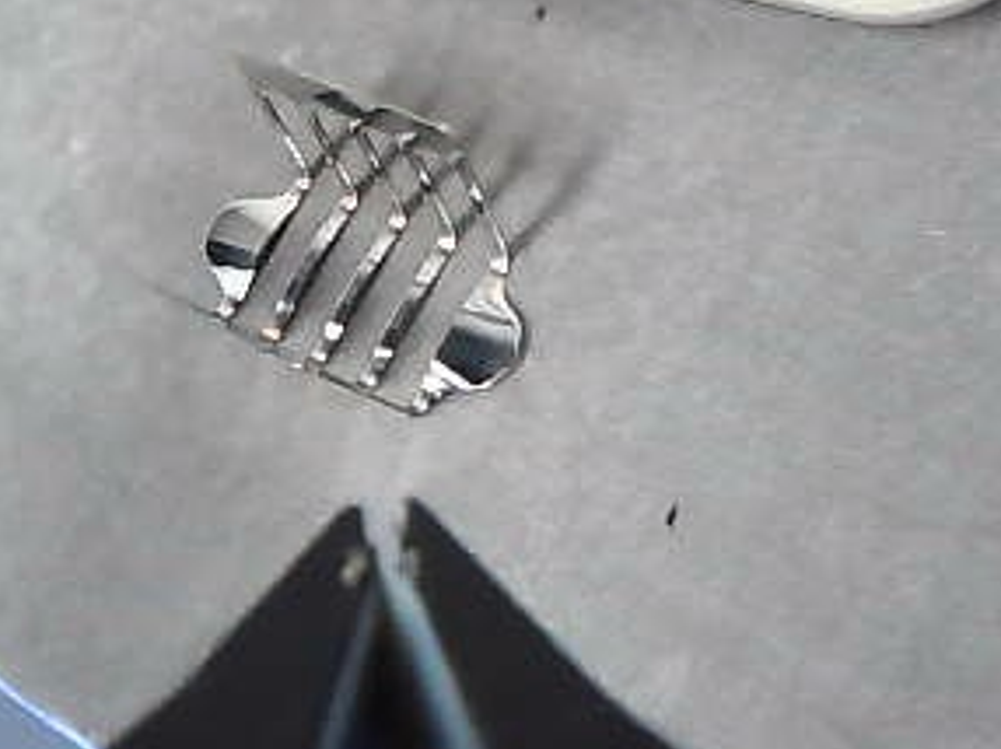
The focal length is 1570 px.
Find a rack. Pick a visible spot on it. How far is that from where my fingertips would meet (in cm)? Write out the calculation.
Where the fingertips would meet: pixel (397, 619), depth ≈ 12.3 cm
Rack: pixel (365, 260), depth ≈ 47.7 cm
Ahead = object depth − fingertip depth = 47.7 − 12.3 = 35.4 cm
Right of the fingertips ≈ -0.7 cm
Down from the fingertips ≈ -2.3 cm
Total distance = √(ahead² + right² + down²) = √(35.4² + (-0.7)² + (-2.3)²) = 35.5 cm
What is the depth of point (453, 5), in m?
0.505
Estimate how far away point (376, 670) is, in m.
0.109
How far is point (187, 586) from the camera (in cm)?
45.8
